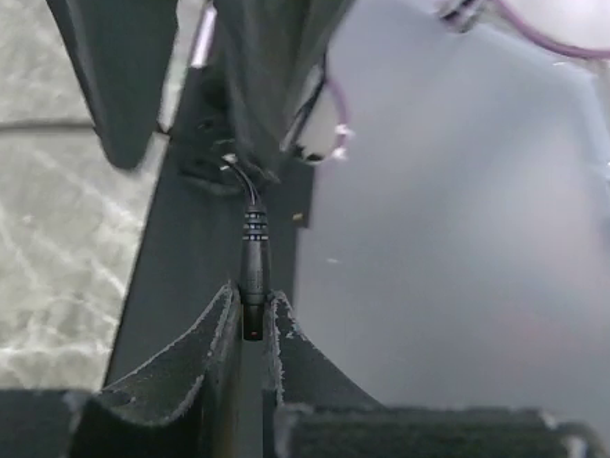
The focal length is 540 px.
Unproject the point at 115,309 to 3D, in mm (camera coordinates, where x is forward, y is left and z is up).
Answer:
(342, 122, -52)

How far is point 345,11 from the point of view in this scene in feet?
0.49

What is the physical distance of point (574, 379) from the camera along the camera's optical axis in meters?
0.48

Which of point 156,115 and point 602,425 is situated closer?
point 156,115

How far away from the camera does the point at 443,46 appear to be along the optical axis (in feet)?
2.14

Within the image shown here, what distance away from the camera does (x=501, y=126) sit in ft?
2.04

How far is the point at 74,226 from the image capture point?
0.36 meters

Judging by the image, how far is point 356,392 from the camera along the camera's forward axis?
0.08 metres

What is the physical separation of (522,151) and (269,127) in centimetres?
55.0

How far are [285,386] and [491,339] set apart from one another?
41.9cm

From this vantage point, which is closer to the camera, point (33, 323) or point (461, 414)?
point (461, 414)

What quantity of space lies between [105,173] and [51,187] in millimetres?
39

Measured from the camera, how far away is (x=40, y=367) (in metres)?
0.31

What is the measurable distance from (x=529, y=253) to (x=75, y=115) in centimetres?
42.7

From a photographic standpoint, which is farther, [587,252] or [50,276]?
[587,252]

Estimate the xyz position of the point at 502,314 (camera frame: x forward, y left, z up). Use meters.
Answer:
(0.480, -0.172, -0.075)

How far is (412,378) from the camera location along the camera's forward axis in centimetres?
41.0
